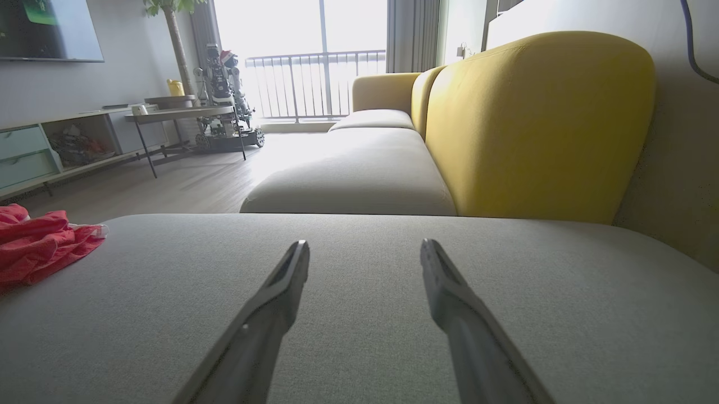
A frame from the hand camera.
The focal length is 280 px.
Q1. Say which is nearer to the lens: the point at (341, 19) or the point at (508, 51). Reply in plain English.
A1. The nearer one is the point at (508, 51).

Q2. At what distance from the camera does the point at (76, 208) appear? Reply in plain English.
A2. 5.3 feet from the camera.

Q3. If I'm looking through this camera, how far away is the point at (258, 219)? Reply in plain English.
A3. I'd say 1.6 feet.

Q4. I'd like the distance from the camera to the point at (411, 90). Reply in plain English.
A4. Somewhere near 8.2 feet.

